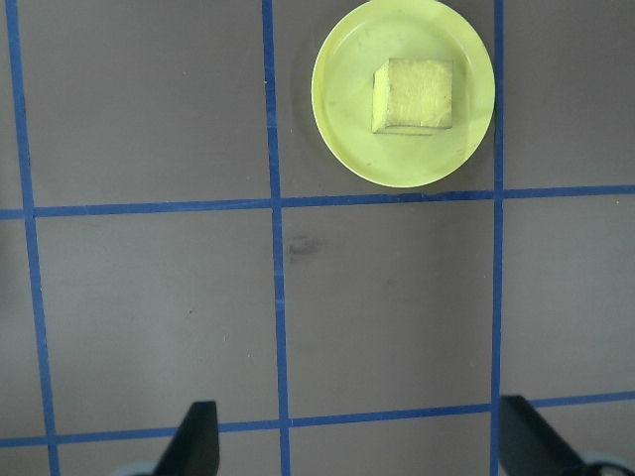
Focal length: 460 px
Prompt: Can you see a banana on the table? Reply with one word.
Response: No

Prompt: how far away is the plate at <347, 129> from the spot at <552, 336>
In mm, please. Just the number.
Response: 325

Prompt: depth of the spot at <552, 336>
In mm, please. Just the number.
Response: 515

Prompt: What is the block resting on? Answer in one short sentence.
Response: The block is on a yellow plate.

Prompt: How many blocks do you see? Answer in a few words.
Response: One block

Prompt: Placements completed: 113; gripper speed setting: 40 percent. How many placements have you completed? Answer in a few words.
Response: 113 placements

